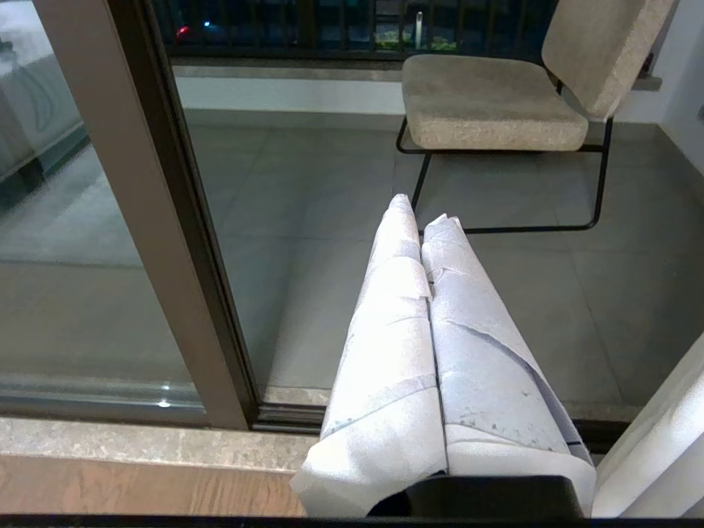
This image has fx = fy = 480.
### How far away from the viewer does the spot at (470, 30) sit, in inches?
80.7 in

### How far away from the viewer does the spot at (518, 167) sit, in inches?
73.4 in

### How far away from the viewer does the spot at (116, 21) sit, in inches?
21.3 in

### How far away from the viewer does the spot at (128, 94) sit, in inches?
23.1 in

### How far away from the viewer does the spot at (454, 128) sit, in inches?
54.6 in

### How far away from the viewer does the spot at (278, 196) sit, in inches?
70.3 in

